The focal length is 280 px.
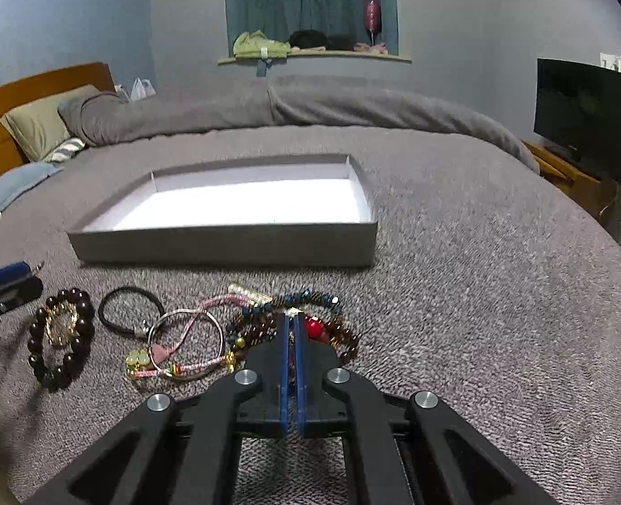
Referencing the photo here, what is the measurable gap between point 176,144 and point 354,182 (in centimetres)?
59.8

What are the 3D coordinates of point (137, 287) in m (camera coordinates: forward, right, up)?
(0.180, -0.130, -0.027)

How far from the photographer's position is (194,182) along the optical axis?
36.3cm

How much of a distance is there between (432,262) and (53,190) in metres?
0.861

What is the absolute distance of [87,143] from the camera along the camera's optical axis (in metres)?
0.885

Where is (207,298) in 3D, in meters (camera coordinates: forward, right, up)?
(0.181, -0.070, -0.032)

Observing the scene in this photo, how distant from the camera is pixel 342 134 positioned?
0.619m

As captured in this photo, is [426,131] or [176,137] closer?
[426,131]

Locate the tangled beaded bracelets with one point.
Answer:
(331, 325)

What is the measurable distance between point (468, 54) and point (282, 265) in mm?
2644

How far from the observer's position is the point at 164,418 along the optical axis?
0.185ft

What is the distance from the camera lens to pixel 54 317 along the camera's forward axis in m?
0.154

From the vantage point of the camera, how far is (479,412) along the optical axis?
11.6cm

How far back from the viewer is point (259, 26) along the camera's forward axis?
2010mm

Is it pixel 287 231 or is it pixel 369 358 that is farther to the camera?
pixel 287 231

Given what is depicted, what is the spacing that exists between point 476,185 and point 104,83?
2160mm

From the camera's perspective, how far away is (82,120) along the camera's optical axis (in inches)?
33.56
